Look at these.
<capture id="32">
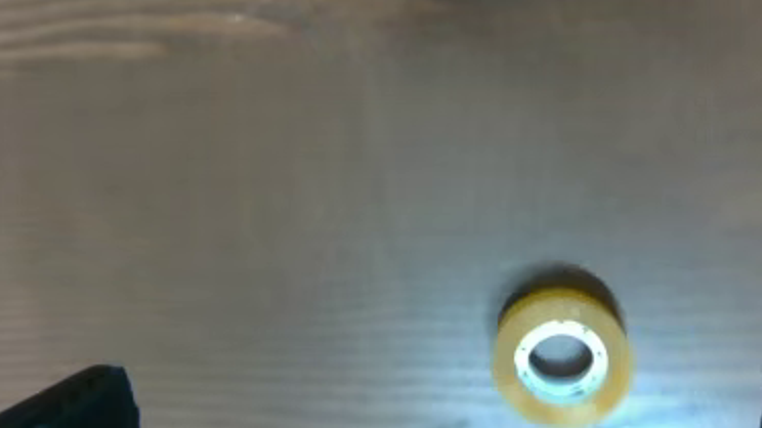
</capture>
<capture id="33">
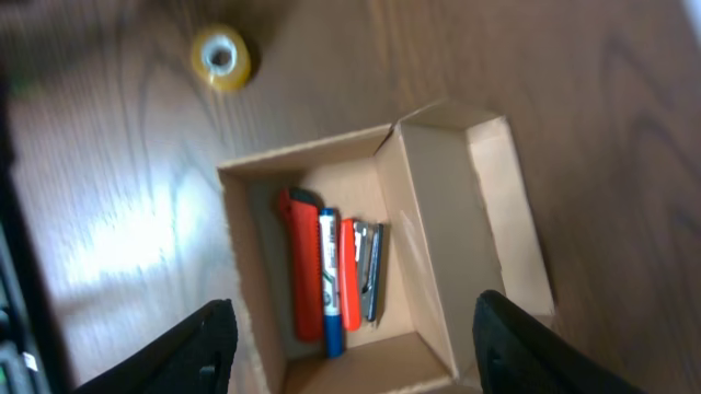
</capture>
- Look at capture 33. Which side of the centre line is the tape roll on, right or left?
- left
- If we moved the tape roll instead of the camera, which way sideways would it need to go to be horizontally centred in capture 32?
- left
